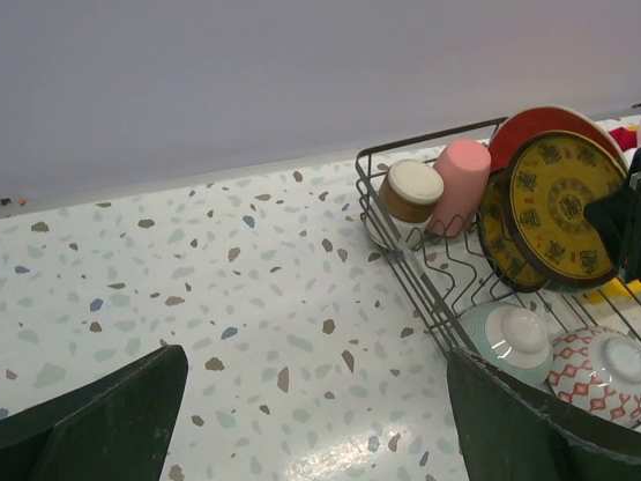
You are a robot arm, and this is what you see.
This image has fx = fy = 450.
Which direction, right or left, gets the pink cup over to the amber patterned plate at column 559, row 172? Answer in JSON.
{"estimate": "right"}

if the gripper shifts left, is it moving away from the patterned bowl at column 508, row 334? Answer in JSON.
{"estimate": true}

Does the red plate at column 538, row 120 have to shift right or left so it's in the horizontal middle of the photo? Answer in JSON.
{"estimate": "left"}

